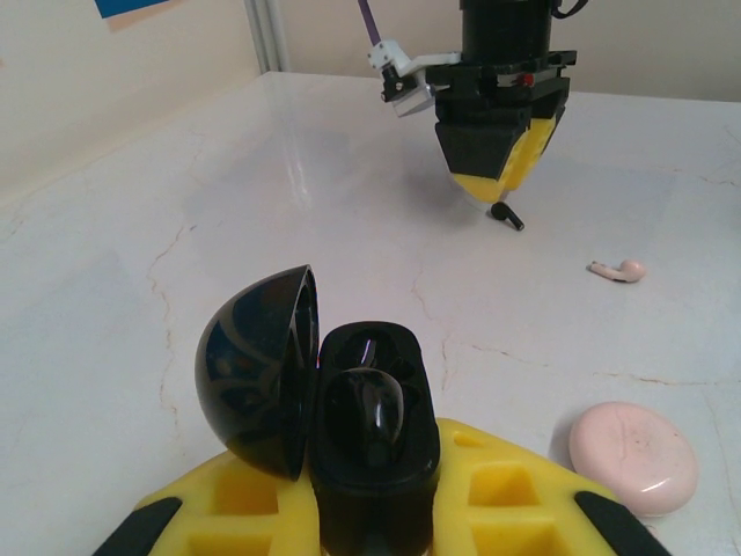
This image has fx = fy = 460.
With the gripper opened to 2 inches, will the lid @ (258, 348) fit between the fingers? Yes.
